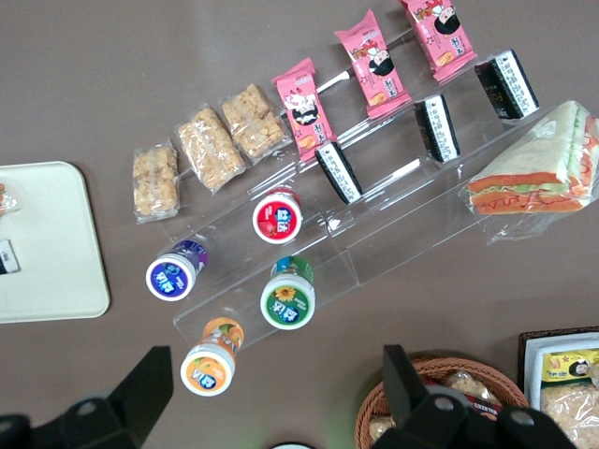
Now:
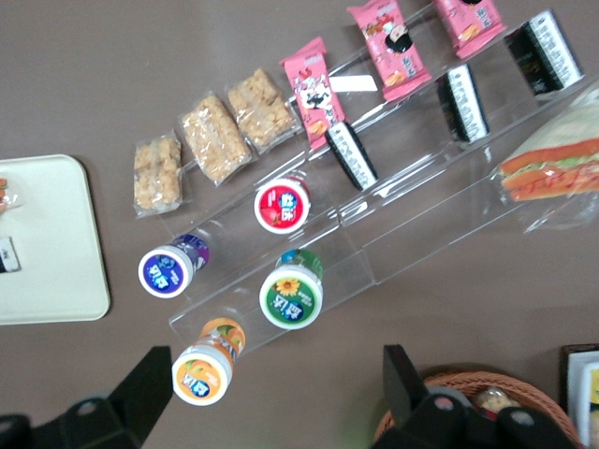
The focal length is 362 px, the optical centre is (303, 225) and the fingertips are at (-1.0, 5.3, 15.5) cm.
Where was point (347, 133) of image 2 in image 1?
[335, 153]
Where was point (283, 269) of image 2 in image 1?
[280, 278]
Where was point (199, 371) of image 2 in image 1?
[207, 367]
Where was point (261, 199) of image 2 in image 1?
[259, 213]
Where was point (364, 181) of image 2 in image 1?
[350, 195]
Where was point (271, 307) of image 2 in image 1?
[271, 311]
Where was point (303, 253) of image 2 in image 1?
[296, 260]
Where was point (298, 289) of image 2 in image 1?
[294, 296]
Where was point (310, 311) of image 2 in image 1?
[304, 313]
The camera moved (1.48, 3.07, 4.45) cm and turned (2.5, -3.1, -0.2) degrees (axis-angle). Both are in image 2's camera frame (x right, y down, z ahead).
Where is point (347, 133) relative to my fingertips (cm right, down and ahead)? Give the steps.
Same point in image 1: (335, 153)
Lens distortion: small
With the camera's turn undone = (335, 153) rotated by (-2.5, 3.1, 0.2) degrees = (355, 169)
Disparity in y = 169 - 133 = 36 px
Pixels from centre = 169 - 225 = -56 px
Depth = (focal length · move down - pixels from centre · move ahead) / disparity = (362 · 3.07 - (-56) · 4.45) / 36 = (1111.34 - (-249.2)) / 36 = 1360.54 / 36 = 37.8 cm
Right of the camera = (x - centre x) · depth / focal length = (347 - 303) · 37.8 / 362 = 4.6 cm
Down from the camera = (y - centre y) · depth / focal length = (133 - 225) · 37.8 / 362 = -9.6 cm
From the fingertips = (right, down, depth) - fingertips = (4.6, -9.6, 37.8) - (-1.0, 5.3, 15.5) = (5.6, -14.9, 22.3) cm
Between the fingers? no
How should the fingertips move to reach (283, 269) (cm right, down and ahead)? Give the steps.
Same point in image 1: (280, 278)
Lens distortion: small
With the camera's turn undone = (280, 278) rotated by (-2.5, 3.1, 0.2) degrees = (299, 294)
Disparity in y = 294 - 269 = 25 px
Pixels from centre = 294 - 225 = 69 px
Depth = (focal length · move down - pixels from centre · move ahead) / disparity = (362 · 3.07 - 69 · 4.45) / 25 = (1111.34 - 307.05) / 25 = 804.29 / 25 = 32.2 cm
Right of the camera = (x - centre x) · depth / focal length = (283 - 303) · 32.2 / 362 = -1.8 cm
Down from the camera = (y - centre y) · depth / focal length = (269 - 225) · 32.2 / 362 = 3.9 cm
From the fingertips = (right, down, depth) - fingertips = (-1.8, 3.9, 32.2) - (-1.0, 5.3, 15.5) = (-0.8, -1.4, 16.7) cm
Between the fingers? no
